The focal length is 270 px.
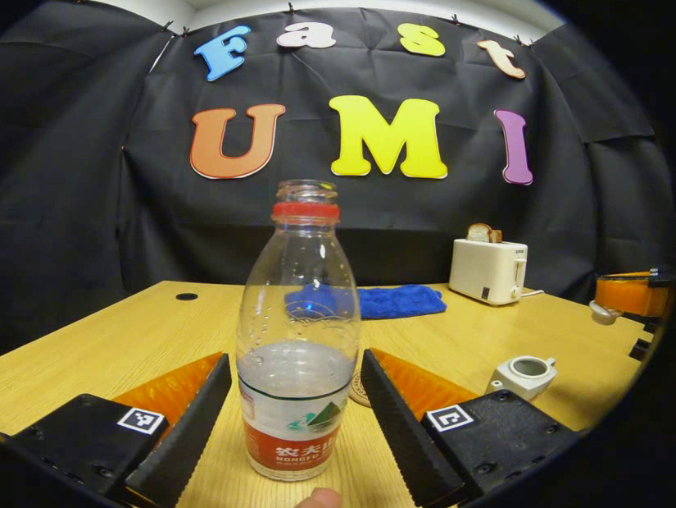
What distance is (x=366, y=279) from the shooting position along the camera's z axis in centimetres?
71.9

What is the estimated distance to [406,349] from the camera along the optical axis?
13.78 inches

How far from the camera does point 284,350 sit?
0.10 m

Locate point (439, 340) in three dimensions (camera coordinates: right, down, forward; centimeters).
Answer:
(16.7, 15.5, 38.0)

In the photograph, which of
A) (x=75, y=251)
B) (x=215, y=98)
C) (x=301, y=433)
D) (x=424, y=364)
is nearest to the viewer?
(x=301, y=433)

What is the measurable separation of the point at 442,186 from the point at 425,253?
0.752ft

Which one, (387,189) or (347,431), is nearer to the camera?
(347,431)

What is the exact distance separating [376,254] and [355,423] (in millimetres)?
549

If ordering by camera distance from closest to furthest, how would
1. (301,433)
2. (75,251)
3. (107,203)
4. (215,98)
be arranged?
(301,433), (75,251), (107,203), (215,98)

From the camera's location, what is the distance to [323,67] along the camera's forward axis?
2.129ft

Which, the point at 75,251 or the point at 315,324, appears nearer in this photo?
the point at 315,324

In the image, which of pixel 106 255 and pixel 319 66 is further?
pixel 319 66

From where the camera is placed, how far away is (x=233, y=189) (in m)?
0.65

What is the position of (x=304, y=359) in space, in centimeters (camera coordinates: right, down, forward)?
(-1.3, 5.2, 10.5)

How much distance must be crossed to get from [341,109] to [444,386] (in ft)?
2.56

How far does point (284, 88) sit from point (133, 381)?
890 millimetres

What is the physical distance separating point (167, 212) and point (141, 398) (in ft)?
2.34

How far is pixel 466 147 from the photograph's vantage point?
72.6 centimetres

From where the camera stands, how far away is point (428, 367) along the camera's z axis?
29.6cm

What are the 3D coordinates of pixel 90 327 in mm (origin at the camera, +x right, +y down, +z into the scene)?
(-393, 143, 265)

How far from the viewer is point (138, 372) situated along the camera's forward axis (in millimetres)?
209

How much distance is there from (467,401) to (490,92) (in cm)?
113.5

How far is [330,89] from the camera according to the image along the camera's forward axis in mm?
655
